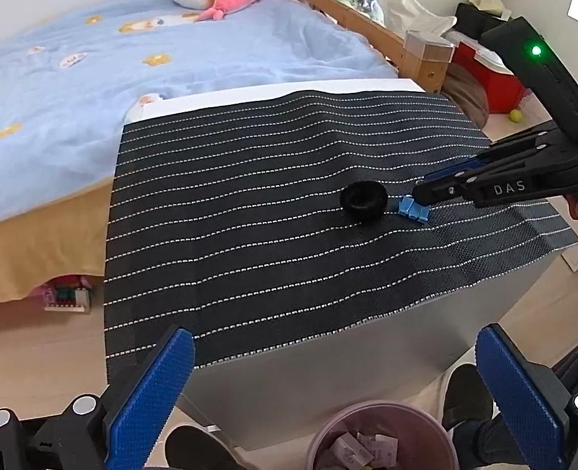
Operator: So is the blue cover at (75,77) further from the camera than 30 centimetres, would you say? Answer yes or no.
Robot: yes
Operator: So is the clip at (412,208) further from the camera than 20 centimetres, would you say? Answer yes or no.
Robot: yes
Operator: So is the pink trash bin at (437,441) further from the camera than 80 centimetres, would you say? Answer yes or no.
Robot: no
Operator: So is point (173,178) further from the camera than 10 centimetres, would you say? Answer yes or no.
Robot: yes
Operator: So is point (457,131) further from the camera than 50 centimetres, would you say? Answer yes or no.
Robot: no
Operator: So is point (193,65) further from the camera than 28 centimetres, would you say? Answer yes or no.
Robot: yes
Operator: The blue cover at (75,77) and the pink trash bin at (437,441): distance? Roughly is fine. Spell it out.
Robot: one hundred one centimetres
Operator: How far away from the viewer does point (403,200) sit? Roughly is fine. Spell it out.
Robot: twenty-eight centimetres
